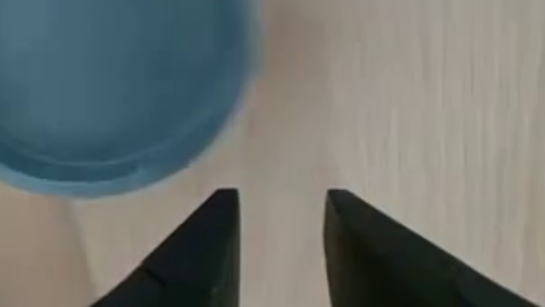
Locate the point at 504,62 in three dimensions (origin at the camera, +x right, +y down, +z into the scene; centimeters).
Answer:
(6.2, -2.5, 16.1)

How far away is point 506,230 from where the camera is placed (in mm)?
184

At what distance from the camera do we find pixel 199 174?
0.517 feet

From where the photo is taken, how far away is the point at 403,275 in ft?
0.240

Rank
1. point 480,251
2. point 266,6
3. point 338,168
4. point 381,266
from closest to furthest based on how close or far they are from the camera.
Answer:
point 381,266 → point 266,6 → point 338,168 → point 480,251

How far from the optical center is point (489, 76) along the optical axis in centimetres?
16.2

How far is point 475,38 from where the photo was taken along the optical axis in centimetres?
15.7

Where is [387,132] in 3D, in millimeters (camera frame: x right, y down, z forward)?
(31, -6, 162)

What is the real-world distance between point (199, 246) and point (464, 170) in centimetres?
11.5

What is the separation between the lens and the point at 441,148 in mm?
168

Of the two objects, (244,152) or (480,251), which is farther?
(480,251)

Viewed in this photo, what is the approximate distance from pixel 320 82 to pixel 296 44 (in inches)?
0.48

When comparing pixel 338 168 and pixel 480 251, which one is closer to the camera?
pixel 338 168

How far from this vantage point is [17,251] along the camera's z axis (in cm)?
20.5

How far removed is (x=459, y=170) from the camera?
0.172m

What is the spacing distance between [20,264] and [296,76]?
0.415 feet

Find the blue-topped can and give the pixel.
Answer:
(74, 17)

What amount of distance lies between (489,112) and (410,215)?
0.036 m
